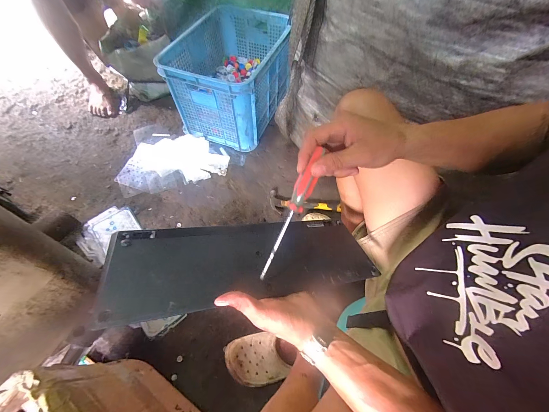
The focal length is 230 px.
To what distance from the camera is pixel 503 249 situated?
0.240 meters

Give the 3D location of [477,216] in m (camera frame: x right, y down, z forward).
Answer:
(0.239, 0.012, 0.273)

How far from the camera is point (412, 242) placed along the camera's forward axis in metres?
0.432

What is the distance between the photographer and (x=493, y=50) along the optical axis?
1.211 ft

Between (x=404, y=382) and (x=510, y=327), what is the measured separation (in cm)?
13.8

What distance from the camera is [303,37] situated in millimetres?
597

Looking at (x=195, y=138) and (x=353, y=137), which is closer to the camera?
(x=353, y=137)

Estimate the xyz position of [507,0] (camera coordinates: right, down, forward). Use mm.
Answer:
(325, -288, 323)

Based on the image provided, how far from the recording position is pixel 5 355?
1.489 feet

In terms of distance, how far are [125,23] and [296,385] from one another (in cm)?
153.5

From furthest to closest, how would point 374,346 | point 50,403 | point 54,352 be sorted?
1. point 54,352
2. point 374,346
3. point 50,403

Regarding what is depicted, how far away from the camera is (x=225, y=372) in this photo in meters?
0.596

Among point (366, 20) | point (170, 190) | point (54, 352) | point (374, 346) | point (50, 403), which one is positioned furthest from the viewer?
point (170, 190)

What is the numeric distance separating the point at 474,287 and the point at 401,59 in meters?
0.427

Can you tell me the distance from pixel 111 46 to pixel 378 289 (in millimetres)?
1364

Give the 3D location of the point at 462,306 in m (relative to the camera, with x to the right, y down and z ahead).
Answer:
(0.218, 0.117, 0.268)

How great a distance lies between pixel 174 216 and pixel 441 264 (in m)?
0.764

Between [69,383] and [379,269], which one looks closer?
[69,383]

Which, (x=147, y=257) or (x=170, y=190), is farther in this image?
(x=170, y=190)

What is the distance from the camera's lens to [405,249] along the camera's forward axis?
441 mm

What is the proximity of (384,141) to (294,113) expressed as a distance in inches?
26.46

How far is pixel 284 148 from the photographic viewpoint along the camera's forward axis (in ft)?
3.233

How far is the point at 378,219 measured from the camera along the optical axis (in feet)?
1.557
